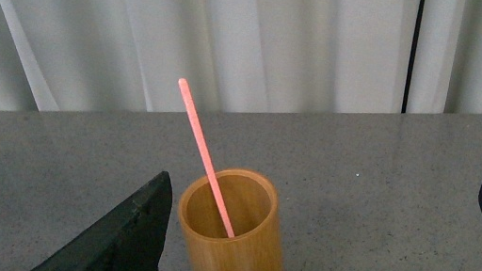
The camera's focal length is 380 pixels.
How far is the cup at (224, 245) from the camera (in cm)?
28.5
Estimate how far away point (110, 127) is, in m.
0.611
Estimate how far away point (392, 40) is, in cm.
57.6
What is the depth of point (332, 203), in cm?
46.0
